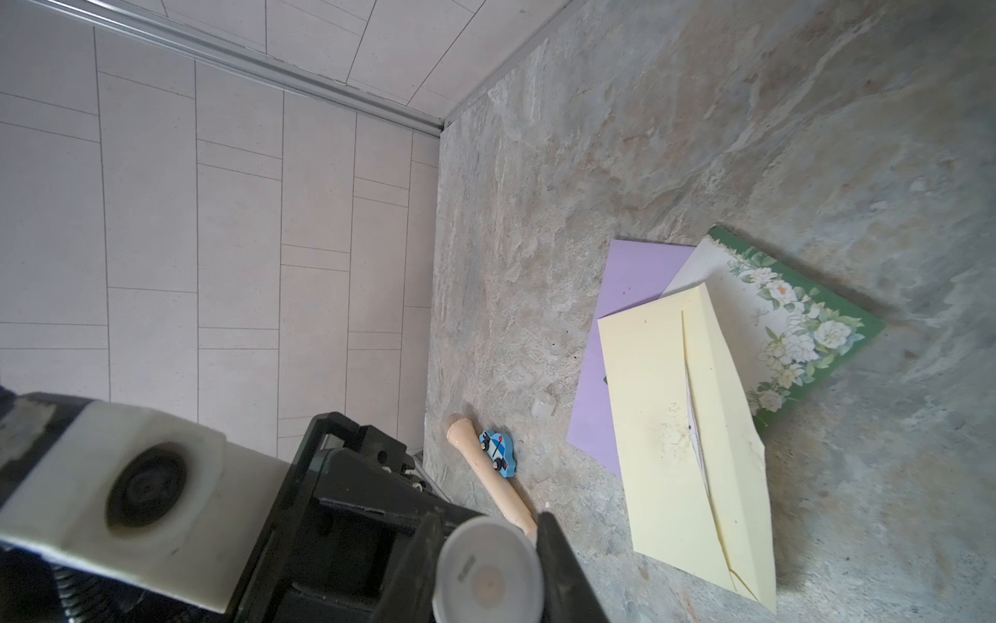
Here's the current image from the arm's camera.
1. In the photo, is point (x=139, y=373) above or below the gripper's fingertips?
In the photo, point (x=139, y=373) is above the gripper's fingertips.
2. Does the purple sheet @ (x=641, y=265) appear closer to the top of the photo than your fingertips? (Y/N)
Y.
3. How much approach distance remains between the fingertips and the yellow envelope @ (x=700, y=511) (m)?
In the gripper's forward direction, the gap from the tips to the yellow envelope @ (x=700, y=511) measures 0.129 m.
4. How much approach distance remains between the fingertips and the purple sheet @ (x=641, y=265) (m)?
In the gripper's forward direction, the gap from the tips to the purple sheet @ (x=641, y=265) measures 0.267 m.
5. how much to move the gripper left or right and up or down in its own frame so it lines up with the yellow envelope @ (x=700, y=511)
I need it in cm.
To center the yellow envelope @ (x=700, y=511) on the tool axis, the gripper moves 18.1 cm to the right and 15.9 cm down.
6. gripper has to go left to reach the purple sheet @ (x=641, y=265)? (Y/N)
N
